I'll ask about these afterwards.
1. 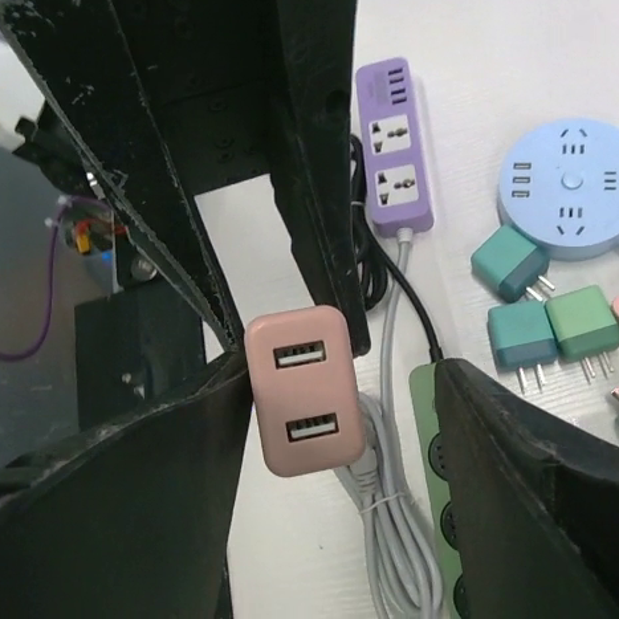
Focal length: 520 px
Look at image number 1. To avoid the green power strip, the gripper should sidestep left.
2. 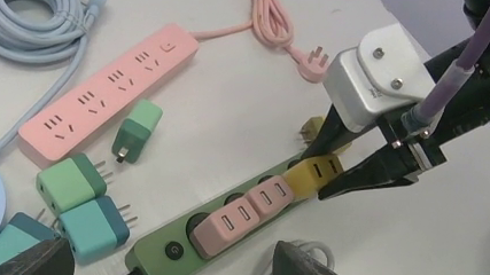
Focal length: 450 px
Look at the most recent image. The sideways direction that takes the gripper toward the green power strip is left.
